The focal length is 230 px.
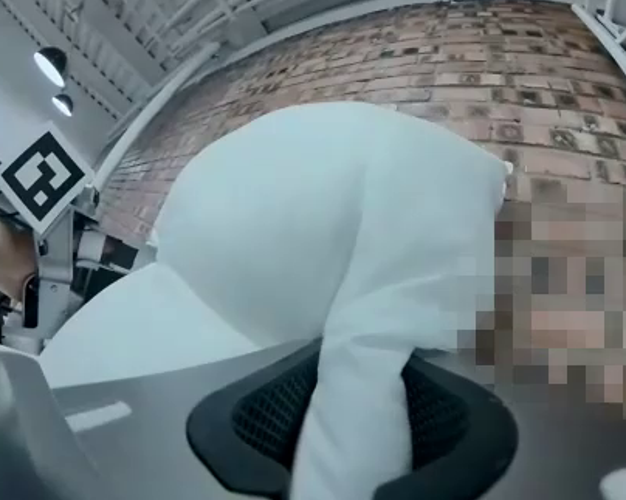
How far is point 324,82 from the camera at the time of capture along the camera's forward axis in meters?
0.61

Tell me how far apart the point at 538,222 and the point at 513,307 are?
0.12 metres

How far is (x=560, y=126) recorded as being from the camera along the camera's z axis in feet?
0.76

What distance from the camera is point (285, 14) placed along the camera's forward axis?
1.41 m

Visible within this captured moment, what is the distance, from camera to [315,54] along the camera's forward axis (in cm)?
75.6

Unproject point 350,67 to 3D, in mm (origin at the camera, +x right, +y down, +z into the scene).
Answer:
(98, -558, 587)

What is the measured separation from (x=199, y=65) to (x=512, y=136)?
2.02 metres

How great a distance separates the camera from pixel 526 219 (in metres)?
0.23

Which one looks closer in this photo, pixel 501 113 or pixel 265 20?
pixel 501 113

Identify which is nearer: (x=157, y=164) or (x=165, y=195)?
(x=165, y=195)

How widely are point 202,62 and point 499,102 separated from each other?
1.98m

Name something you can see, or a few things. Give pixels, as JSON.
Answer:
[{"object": "cushion", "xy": [306, 226]}]

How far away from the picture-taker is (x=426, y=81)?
0.42 meters

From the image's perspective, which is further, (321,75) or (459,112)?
(321,75)

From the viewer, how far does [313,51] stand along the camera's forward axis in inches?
30.73

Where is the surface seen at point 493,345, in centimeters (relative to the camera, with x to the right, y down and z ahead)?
(19.6, 11.4, 20.7)

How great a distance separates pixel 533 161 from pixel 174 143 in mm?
1393

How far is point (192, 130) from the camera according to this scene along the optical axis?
3.274 ft
